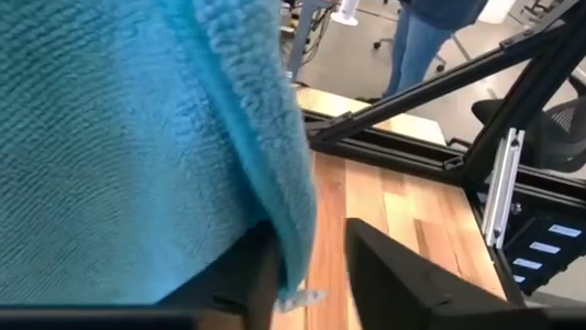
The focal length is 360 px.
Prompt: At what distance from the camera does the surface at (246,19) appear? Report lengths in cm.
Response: Roughly 8.0 cm.

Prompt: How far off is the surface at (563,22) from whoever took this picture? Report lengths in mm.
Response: Roughly 370 mm.

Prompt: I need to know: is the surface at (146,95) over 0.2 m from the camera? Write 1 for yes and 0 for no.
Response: 0

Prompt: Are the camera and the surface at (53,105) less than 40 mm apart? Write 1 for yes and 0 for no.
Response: 0

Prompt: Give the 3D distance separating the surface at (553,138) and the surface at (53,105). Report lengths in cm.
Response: Roughly 203.4 cm.

